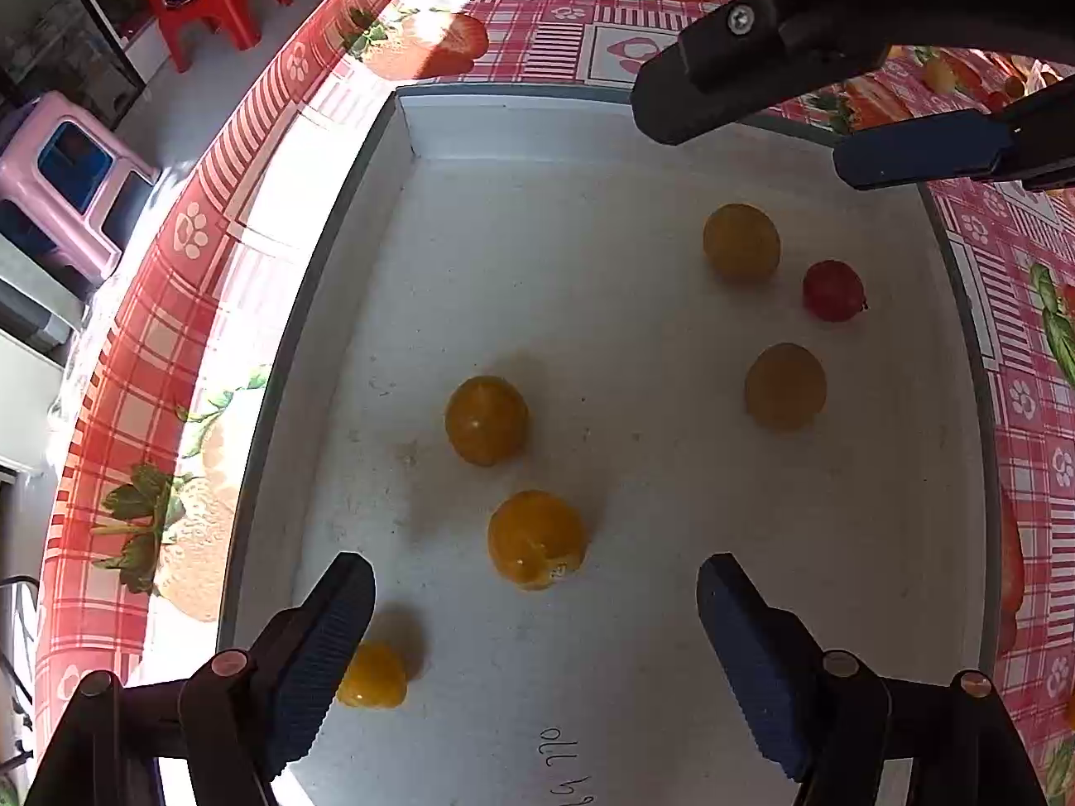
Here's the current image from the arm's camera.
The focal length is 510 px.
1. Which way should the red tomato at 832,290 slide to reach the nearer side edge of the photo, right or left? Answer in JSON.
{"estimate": "right"}
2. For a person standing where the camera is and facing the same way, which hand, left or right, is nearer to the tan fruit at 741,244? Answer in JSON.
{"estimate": "right"}
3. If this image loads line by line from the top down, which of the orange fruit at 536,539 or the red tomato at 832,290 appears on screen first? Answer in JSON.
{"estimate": "the red tomato"}
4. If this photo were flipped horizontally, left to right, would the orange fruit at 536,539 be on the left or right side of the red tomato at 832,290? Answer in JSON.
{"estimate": "right"}
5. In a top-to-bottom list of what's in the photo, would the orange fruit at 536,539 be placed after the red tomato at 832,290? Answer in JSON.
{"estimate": "yes"}
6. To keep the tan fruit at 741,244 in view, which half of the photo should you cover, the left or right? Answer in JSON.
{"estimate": "left"}
